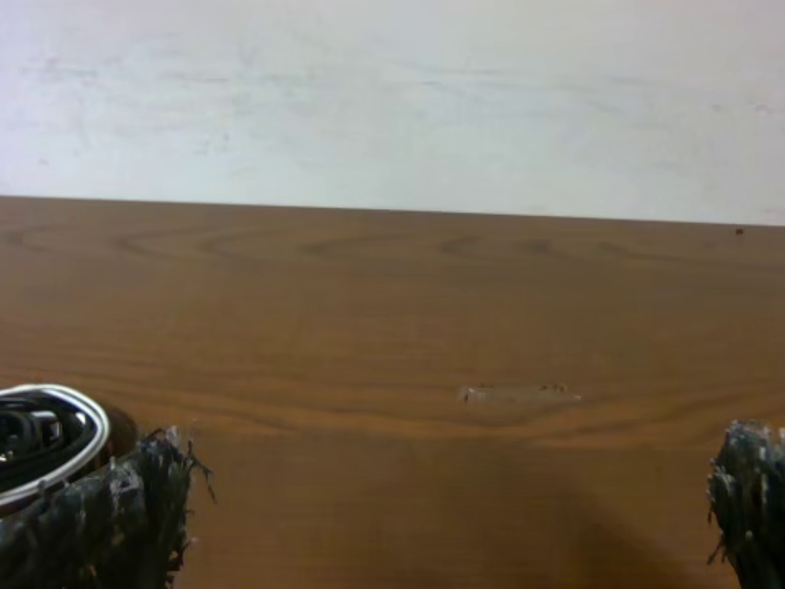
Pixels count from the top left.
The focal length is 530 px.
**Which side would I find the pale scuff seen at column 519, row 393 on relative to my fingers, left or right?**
That's right.

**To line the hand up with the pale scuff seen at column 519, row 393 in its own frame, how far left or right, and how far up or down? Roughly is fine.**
The gripper should go 0.05 metres right and 0.14 metres down.

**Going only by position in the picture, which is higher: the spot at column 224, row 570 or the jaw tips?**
The jaw tips are higher in the picture.

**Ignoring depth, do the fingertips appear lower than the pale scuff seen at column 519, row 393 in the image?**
Yes.

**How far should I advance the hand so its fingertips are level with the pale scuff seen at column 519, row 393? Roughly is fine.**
Looks like 0.23 metres.

